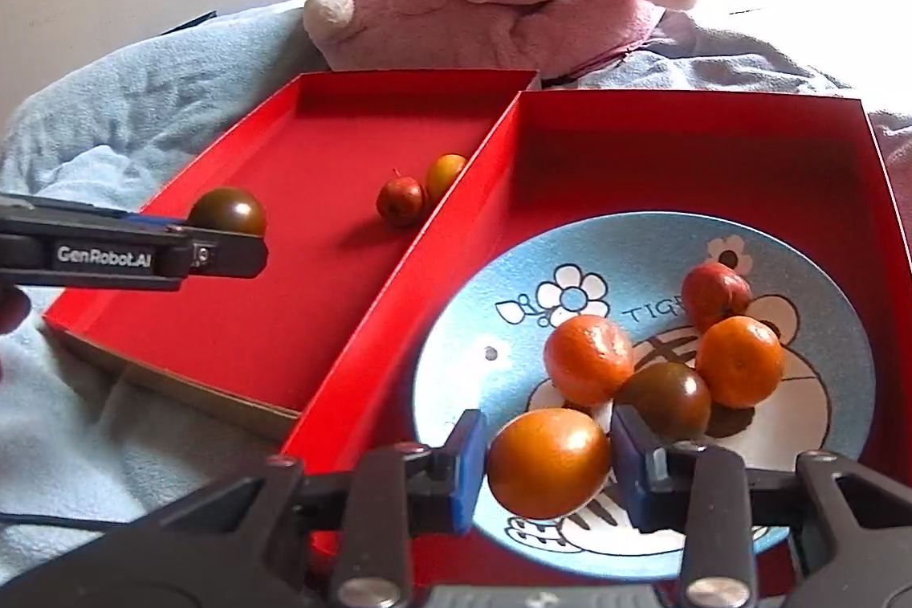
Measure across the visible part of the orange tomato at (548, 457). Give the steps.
Physical span ≈ 2.7 cm
Opposite edges: (548, 407), (548, 520)
Apparent span = 520 − 407 = 113 px
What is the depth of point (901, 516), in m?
0.069
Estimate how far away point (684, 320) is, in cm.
30.1
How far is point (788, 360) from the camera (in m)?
0.266
